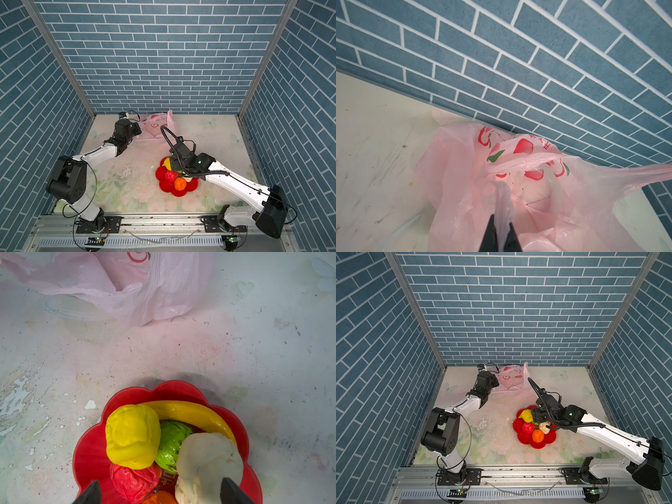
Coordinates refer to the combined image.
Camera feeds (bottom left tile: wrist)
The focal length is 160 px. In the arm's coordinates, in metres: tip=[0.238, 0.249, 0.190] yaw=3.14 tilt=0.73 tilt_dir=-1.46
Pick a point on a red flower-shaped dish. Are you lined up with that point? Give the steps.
Red flower-shaped dish: at (90, 457)
Spot straight below the gripper: (166, 463)
Offset right in the image: about -0.116 m
Offset up in the image: about 0.005 m
Image right, in the arm's axes = (cos(yaw), sin(yaw)) = (cos(3.14), sin(3.14)) = (-1.000, 0.002)
Image up, in the arm's axes = (-sin(yaw), cos(yaw)) = (-0.002, -1.000)
Move = offset right * image right + offset up * image up = -0.116 * (-1.000, 0.002) + 0.005 * (-0.002, -1.000) = (0.116, -0.005) m
Goal = tip + move = (0.238, 0.249) + (0.116, -0.005) = (0.354, 0.244) m
Length of the move = sqrt(0.116^2 + (-0.005)^2) = 0.116 m
Lined up (within 0.02 m)? 0.116 >= 0.02, so no
